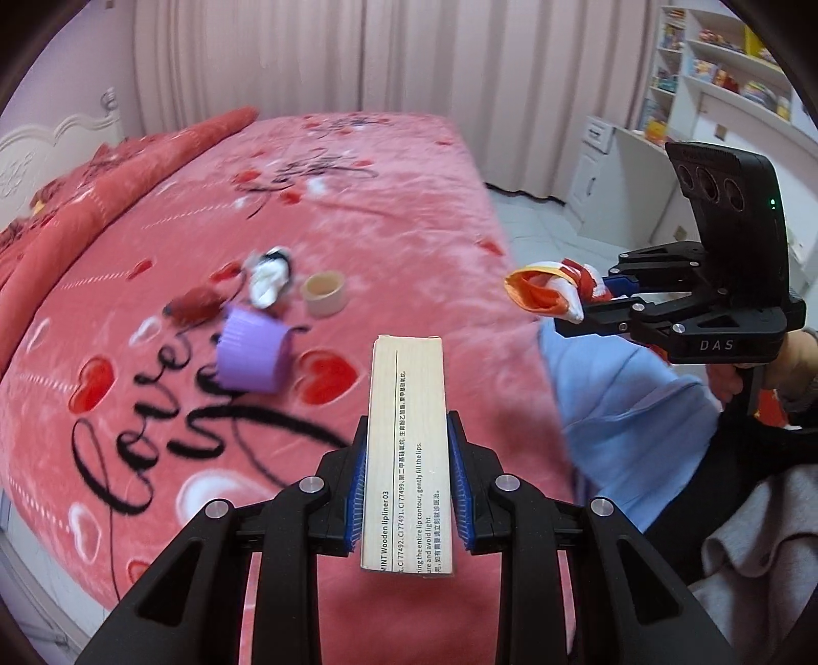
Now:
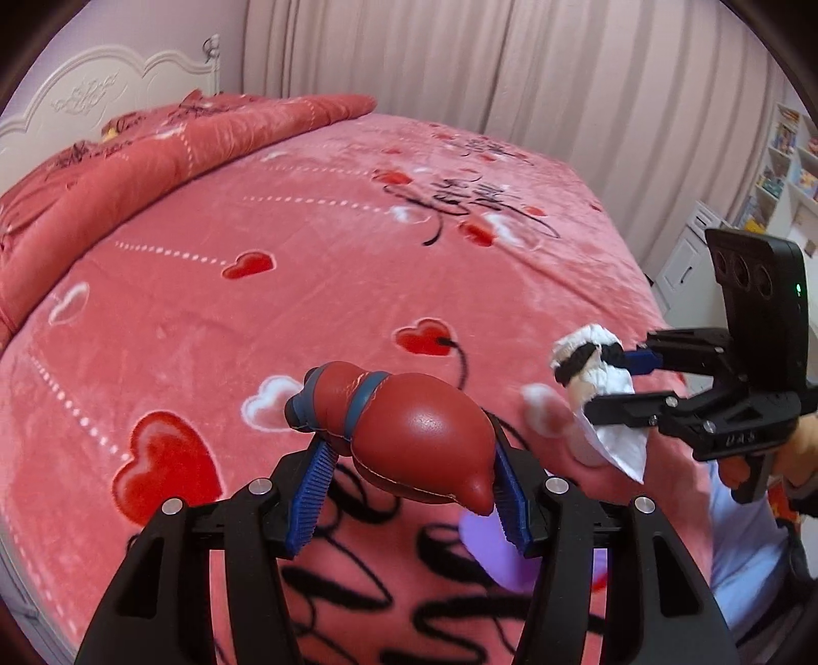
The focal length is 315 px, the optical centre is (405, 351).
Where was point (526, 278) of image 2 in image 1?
[320, 214]
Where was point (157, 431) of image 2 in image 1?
[91, 366]
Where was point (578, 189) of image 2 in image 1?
[433, 132]
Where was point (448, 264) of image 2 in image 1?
[259, 224]
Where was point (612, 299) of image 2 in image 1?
[406, 205]
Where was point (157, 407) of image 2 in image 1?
[91, 356]
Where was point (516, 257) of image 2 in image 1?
[317, 203]
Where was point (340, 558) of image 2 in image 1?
[159, 392]
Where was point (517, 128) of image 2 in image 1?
[391, 93]
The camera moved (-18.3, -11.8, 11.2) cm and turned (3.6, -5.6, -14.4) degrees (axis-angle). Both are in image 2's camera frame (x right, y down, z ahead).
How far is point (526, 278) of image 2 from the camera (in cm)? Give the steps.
Same point in image 1: (320, 214)
Lens distortion: too large to triangulate
Estimated depth ≈ 35.4 cm
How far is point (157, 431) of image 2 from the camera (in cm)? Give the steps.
Same point in image 1: (91, 366)
Lens distortion: too large to triangulate
Estimated depth ≈ 17.0 cm
